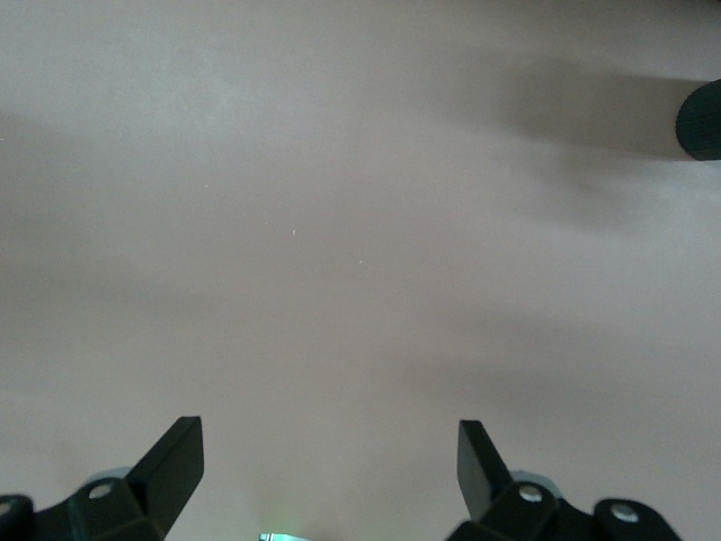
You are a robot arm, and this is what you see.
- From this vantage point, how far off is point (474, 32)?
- Looks like 537 mm.
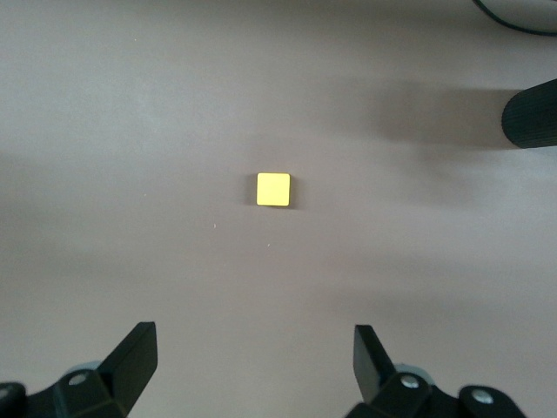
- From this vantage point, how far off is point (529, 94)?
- Looks like 490 mm.
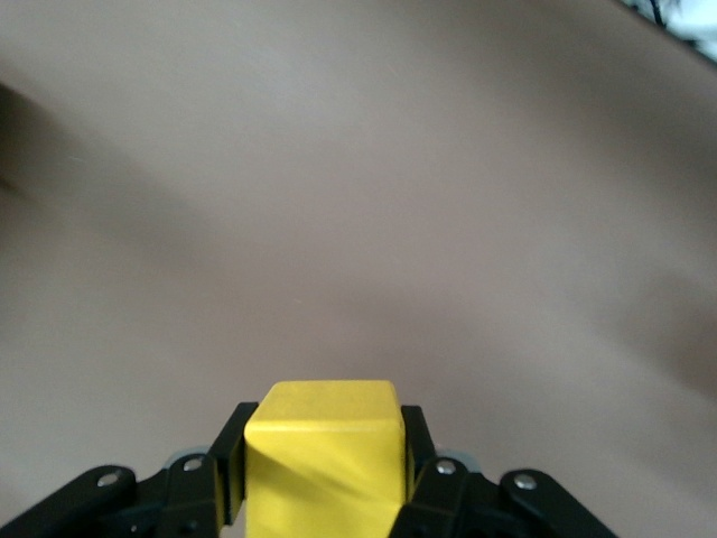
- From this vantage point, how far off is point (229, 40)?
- Looks like 437 mm.
